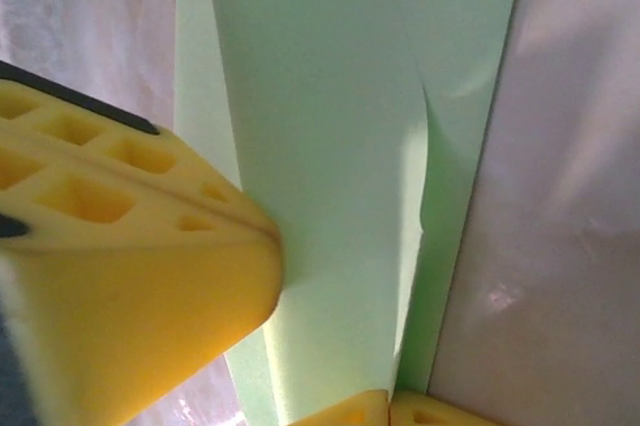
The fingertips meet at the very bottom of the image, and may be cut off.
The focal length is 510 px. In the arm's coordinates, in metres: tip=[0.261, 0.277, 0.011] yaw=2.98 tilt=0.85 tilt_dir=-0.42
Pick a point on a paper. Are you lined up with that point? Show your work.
Paper: at (363, 17)
Where the gripper would land, going straight down: (393, 415)
Error right in the picture ~ -0.005 m
Error up in the picture ~ 0.069 m
Picture right, in the arm's axes = (cos(yaw), sin(yaw)) = (cos(2.98), sin(2.98)) = (-0.987, 0.161)
Picture up, in the arm's axes = (-sin(yaw), cos(yaw)) = (-0.161, -0.987)
Move = error right * picture right + error up * picture up = -0.005 * (-0.987, 0.161) + 0.069 * (-0.161, -0.987) = (-0.006, -0.069) m
Target = tip + move = (0.261, 0.277) + (-0.006, -0.069) = (0.255, 0.208) m
Length of the move = sqrt((-0.006)**2 + (-0.069)**2) = 0.069 m
Lined up (within 0.02 m)? 0.069 >= 0.02, so no
